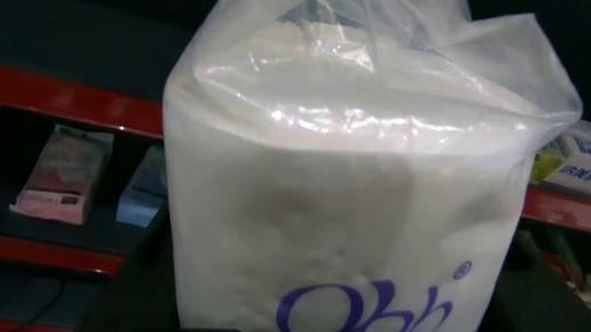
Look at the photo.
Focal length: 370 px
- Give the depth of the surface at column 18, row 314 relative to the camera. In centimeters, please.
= 87.6
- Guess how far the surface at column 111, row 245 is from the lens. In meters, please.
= 0.682
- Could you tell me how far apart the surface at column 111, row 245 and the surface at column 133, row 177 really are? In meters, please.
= 0.136
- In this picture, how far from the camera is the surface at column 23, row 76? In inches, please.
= 13.8
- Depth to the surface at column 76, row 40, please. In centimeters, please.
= 39.8
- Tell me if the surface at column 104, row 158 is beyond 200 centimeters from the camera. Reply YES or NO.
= NO.
